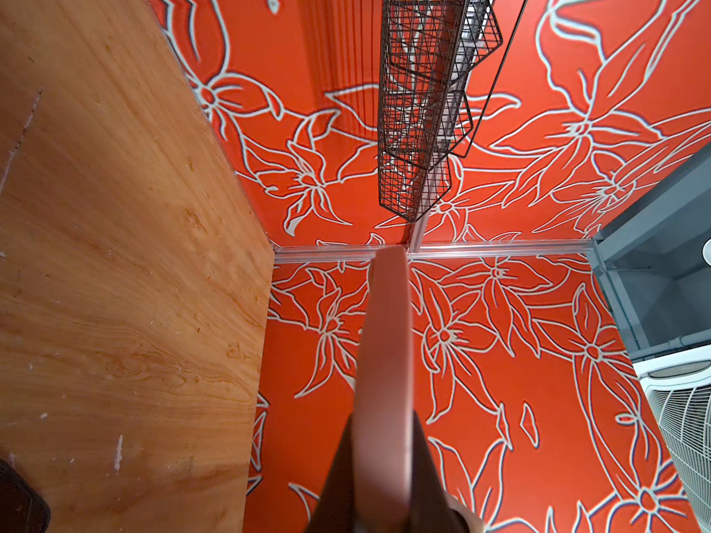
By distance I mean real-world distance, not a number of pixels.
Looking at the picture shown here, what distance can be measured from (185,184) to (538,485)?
0.868 meters

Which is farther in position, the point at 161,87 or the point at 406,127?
the point at 406,127

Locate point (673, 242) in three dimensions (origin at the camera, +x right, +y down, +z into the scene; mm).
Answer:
(2589, -182, 2255)

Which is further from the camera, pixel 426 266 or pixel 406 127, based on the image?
pixel 426 266

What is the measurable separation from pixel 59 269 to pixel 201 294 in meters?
0.206

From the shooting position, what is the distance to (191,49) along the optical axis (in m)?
0.422

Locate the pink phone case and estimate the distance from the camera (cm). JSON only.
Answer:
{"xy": [382, 332], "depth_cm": 6.9}

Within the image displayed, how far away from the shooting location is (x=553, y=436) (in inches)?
26.74

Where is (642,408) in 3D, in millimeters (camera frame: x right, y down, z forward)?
(698, 324, 690)

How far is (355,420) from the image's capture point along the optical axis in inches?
2.50

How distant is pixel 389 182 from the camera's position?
621mm

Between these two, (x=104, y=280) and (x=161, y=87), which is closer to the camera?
(x=104, y=280)

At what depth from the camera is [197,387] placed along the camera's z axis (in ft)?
1.432

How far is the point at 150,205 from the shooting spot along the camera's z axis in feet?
1.141

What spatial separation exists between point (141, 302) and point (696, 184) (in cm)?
274.8

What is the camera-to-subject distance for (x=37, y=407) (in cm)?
23.2

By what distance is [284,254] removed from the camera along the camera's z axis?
0.884 metres

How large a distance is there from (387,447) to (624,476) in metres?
0.920
